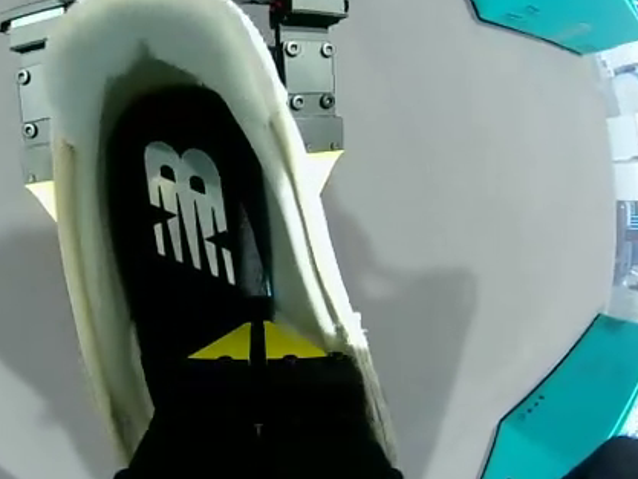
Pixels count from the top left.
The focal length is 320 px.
The camera sees the black insole at (190, 207) at a depth of 12 cm.
The camera sees the point at (520, 299) at a depth of 26 cm.
The camera sees the point at (432, 381) at a depth of 23 cm.
The camera sees the point at (231, 283) at a depth of 12 cm.
The camera sees the point at (89, 302) at a depth of 7 cm.
The camera sees the point at (513, 299) at a depth of 26 cm.
Of the point at (69, 219) and the point at (31, 257), the one in front from the camera's view is the point at (69, 219).
